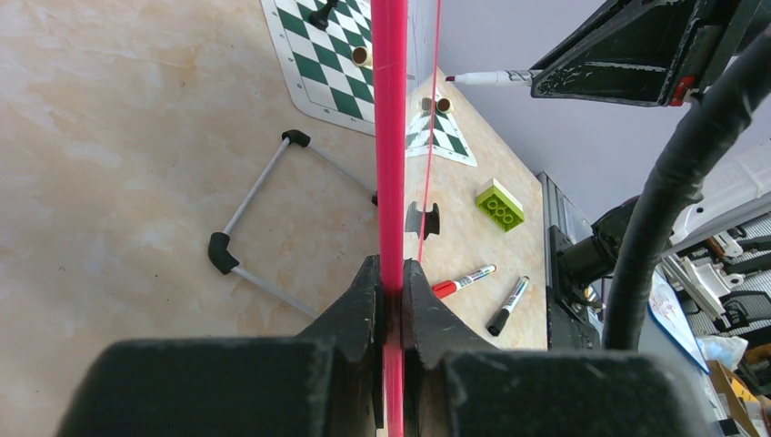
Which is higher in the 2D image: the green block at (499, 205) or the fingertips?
the green block at (499, 205)
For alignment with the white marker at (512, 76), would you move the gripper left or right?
right
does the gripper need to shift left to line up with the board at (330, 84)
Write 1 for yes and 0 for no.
1
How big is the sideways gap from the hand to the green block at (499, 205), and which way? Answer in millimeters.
right 146 mm
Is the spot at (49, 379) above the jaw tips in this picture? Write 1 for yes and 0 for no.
0
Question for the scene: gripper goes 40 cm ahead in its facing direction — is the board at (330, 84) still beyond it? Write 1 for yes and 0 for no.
0
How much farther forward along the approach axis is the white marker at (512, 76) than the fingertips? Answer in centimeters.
17 cm
